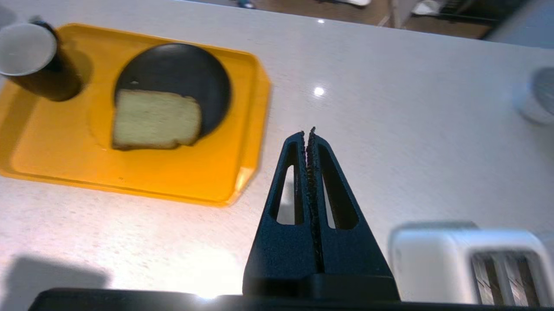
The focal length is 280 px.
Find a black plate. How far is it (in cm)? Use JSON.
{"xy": [175, 68], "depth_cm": 51.5}
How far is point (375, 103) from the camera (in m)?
0.559
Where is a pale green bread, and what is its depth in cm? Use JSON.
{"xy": [158, 115], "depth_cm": 45.9}
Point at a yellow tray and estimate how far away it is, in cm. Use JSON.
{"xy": [56, 151], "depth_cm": 45.6}
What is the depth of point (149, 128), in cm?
44.8
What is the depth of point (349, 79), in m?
0.571
